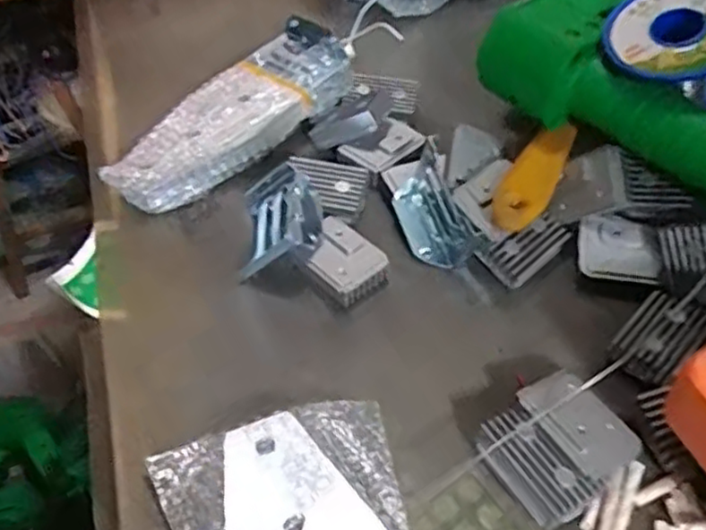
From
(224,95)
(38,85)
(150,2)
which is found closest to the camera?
(224,95)

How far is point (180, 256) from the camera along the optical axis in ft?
1.199

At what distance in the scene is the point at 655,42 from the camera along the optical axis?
1.094 feet

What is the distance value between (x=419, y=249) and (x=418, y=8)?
0.259 metres

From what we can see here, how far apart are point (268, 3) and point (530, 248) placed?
349 millimetres

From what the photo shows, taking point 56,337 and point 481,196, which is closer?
point 481,196

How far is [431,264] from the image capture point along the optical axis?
0.362 m

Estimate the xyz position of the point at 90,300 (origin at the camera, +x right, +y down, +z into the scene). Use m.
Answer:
(-0.130, 0.018, 0.345)

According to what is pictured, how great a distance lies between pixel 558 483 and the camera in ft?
0.880

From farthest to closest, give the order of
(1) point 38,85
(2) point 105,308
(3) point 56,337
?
1. (3) point 56,337
2. (1) point 38,85
3. (2) point 105,308

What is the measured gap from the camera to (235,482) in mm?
264

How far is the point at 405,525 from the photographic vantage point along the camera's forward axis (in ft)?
0.883

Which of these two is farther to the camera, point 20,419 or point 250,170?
point 20,419

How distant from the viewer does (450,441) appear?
29.8cm

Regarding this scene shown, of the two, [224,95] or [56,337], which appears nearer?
[224,95]

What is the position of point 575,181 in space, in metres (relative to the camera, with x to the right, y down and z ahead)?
(0.116, -0.044, 0.362)

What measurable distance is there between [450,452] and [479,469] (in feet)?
0.046

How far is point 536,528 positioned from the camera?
0.274 meters

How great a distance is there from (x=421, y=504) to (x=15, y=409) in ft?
2.535

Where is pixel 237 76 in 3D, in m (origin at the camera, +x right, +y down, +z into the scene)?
(-0.071, -0.116, 0.428)

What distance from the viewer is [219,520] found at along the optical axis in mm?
254

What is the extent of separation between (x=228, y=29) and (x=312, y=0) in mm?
86

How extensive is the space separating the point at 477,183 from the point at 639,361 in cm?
11.5
